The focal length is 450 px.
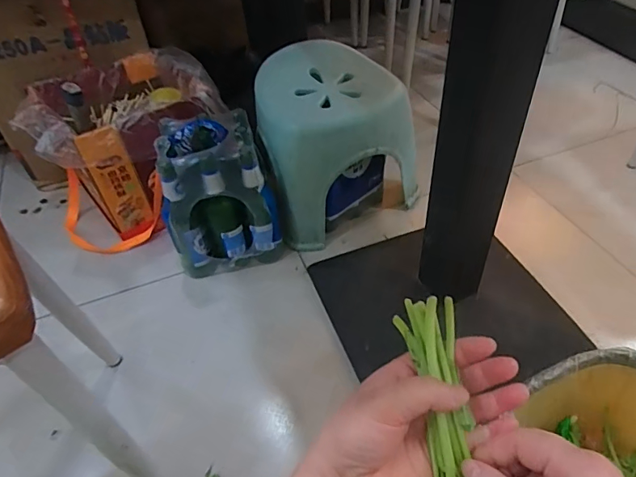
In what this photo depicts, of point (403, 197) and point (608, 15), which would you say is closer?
point (403, 197)

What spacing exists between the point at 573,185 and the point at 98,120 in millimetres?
1143

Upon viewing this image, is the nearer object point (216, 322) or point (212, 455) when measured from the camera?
point (212, 455)

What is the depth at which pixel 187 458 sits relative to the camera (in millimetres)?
649

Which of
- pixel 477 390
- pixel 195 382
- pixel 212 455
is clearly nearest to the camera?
pixel 477 390

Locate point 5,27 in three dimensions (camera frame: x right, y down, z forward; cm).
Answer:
(-62.4, -42.3, 97.3)

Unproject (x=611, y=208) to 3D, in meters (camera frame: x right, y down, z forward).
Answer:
(0.710, -0.073, 1.037)

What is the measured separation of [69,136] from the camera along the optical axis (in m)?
0.86

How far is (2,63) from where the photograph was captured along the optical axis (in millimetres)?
999

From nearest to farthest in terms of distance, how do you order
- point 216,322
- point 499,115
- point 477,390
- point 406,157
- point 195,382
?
point 477,390
point 499,115
point 195,382
point 216,322
point 406,157

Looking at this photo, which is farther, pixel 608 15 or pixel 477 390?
pixel 608 15

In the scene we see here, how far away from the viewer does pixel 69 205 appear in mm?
1112

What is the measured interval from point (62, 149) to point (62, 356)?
14.44 inches

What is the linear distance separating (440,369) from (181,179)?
64.4 centimetres

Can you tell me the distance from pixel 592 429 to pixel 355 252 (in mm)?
544

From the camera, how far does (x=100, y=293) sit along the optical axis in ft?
2.96

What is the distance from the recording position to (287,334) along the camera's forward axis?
808 millimetres

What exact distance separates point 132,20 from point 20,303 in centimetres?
87.1

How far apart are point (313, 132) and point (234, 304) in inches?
13.82

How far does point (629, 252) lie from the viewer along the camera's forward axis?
0.95m

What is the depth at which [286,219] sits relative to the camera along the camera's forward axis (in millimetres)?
949

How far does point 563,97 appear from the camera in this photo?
138.9 cm

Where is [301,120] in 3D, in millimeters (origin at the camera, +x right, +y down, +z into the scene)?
(-29, -216, 835)
